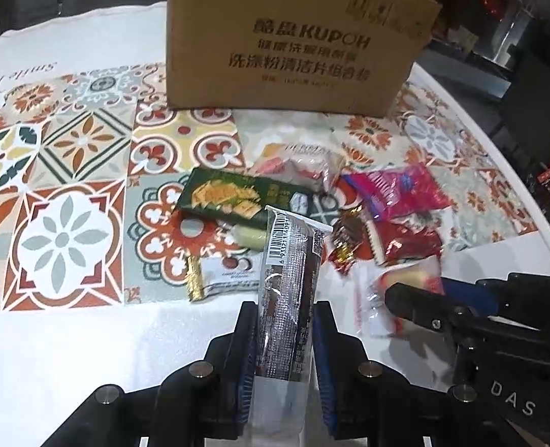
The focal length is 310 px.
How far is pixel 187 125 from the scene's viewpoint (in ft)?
0.833

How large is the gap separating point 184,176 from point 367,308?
0.156 metres

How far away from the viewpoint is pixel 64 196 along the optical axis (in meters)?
0.190

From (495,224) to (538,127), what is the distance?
127.6cm

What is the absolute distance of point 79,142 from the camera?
0.729ft

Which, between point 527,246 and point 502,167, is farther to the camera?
point 502,167

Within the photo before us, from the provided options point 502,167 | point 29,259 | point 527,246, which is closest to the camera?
point 29,259

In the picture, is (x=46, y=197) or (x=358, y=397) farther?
(x=46, y=197)

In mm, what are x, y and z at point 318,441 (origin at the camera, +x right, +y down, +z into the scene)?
(22, 114, 134)

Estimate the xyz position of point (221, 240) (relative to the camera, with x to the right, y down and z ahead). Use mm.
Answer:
(-34, 11, 195)

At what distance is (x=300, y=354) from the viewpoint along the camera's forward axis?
0.372 feet

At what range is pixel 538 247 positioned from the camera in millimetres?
263

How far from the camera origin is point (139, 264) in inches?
6.85

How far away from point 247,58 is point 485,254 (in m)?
0.270

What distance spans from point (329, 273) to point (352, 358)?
0.110m

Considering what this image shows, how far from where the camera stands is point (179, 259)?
182 millimetres

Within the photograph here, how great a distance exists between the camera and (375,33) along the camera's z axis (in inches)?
8.88

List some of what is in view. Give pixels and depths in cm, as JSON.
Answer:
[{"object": "long dark wafer bar", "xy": [289, 283], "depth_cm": 12.2}, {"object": "small gold-ended bar", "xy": [223, 275], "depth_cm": 18.1}]
